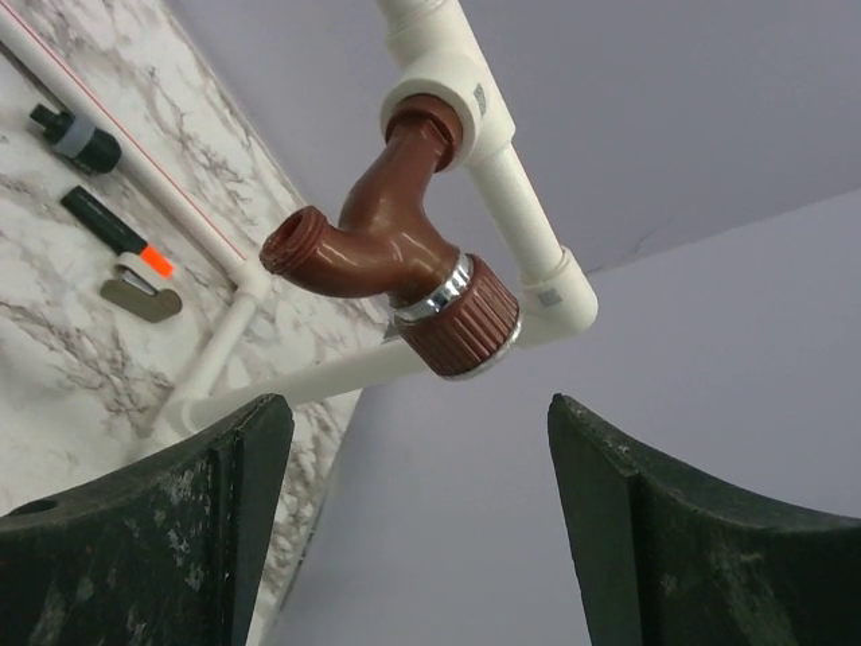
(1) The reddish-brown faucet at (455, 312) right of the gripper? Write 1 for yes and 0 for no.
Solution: 1
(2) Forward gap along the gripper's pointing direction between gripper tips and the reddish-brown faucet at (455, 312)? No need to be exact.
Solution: 3 cm along the approach axis.
